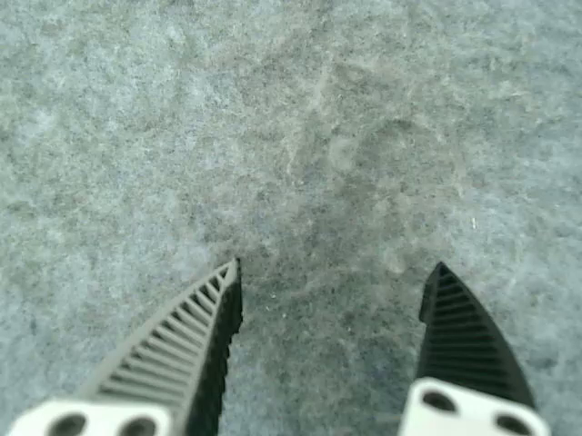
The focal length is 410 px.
Roughly how far is the point at (39,153) from the grey felt mat at (299,118) in the actual scene (centimeters)? Format: JSON
Answer:
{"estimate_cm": 9.4}
Work out how far the grey felt mat at (299,118) is from the camera's viewpoint. I need it in centimeters. Format: JSON
Answer:
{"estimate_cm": 15.0}
Which has more distance from the camera: the point at (450,401) or the point at (175,142)? Format: JSON
Answer:
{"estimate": "point at (175,142)"}
I want to know how far the point at (259,126) is from the camera. I need it in centimeters. Format: JSON
Answer:
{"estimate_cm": 15.0}
What distance is the point at (39,153) from the camera at (centimeters)? Format: JSON
Answer:
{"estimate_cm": 14.6}
the depth at the point at (331,59) (centimeters)? Format: JSON
Answer:
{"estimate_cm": 15.6}
